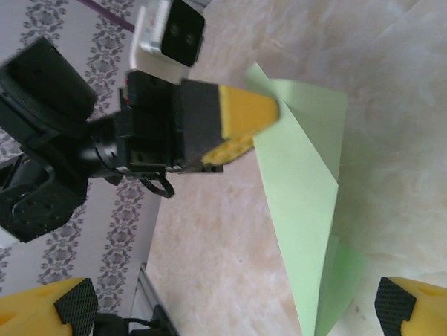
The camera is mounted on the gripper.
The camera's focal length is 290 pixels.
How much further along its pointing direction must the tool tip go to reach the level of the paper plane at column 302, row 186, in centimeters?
9.7 cm or so.
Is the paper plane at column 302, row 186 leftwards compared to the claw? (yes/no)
no
